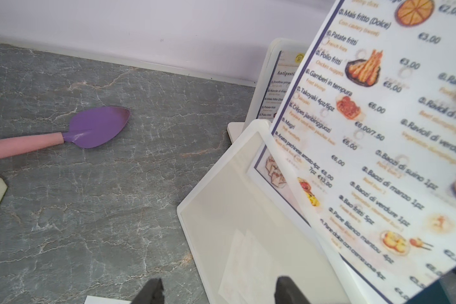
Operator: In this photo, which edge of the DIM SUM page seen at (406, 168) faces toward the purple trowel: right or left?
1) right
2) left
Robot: 2
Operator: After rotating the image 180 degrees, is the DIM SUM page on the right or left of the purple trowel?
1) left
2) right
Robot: 1
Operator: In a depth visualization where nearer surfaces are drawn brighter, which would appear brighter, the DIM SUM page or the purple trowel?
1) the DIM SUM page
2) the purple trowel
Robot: 1
